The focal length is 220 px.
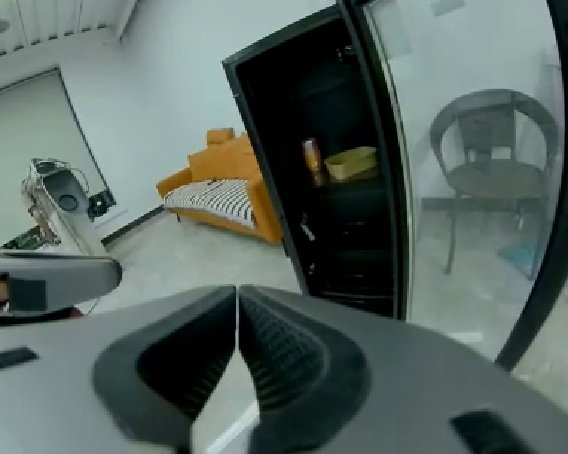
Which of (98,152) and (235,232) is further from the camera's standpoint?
(98,152)

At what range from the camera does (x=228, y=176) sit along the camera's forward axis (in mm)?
1903

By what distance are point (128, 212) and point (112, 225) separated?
30.0cm

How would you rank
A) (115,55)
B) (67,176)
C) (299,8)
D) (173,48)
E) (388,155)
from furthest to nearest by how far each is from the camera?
(115,55)
(173,48)
(67,176)
(299,8)
(388,155)

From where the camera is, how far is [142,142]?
8.449ft

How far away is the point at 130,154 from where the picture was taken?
2.51m

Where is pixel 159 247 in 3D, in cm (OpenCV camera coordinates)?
(-119.9, 24.6, 201.5)

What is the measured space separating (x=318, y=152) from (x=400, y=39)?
0.52 metres

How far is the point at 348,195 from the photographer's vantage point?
37.13 inches

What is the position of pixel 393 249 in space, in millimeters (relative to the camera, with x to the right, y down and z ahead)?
(281, 63, 581)

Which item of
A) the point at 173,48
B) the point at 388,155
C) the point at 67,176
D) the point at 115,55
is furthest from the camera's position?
the point at 115,55

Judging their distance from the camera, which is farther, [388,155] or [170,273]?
[170,273]

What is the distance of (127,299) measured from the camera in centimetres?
142.5

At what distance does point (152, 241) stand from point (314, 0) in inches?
99.17

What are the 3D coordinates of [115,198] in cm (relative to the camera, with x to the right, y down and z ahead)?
(-230.2, -30.2, 253.4)

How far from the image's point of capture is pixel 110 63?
1.95 meters

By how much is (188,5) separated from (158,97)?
1297 mm

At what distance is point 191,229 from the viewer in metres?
2.19

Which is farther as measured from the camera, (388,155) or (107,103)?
(107,103)

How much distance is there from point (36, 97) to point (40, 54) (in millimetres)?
603

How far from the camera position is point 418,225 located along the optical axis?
0.51 metres

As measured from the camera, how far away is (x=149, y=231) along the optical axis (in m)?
2.46

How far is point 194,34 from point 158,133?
5.475 ft
